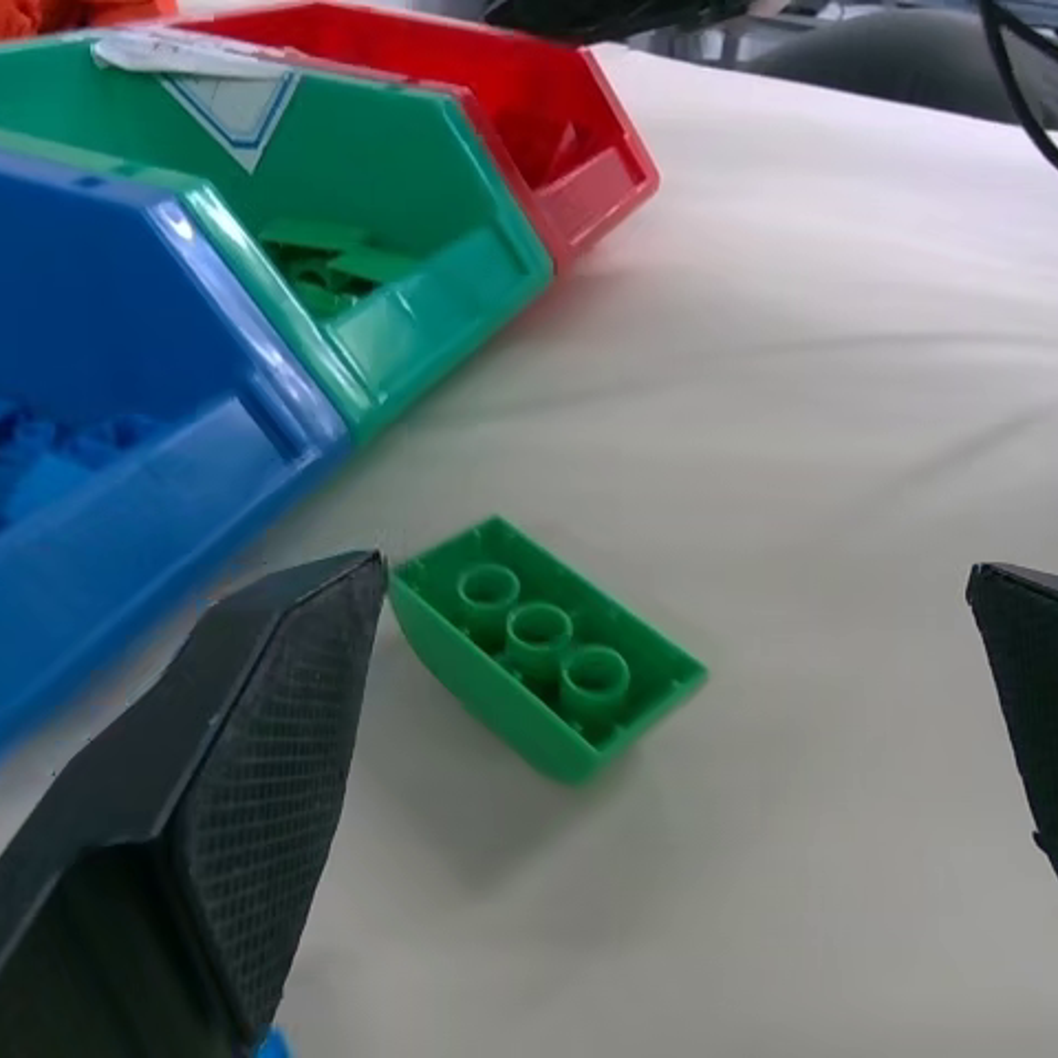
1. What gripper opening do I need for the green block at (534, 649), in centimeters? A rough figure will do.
4 cm
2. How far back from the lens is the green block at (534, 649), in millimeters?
166 mm
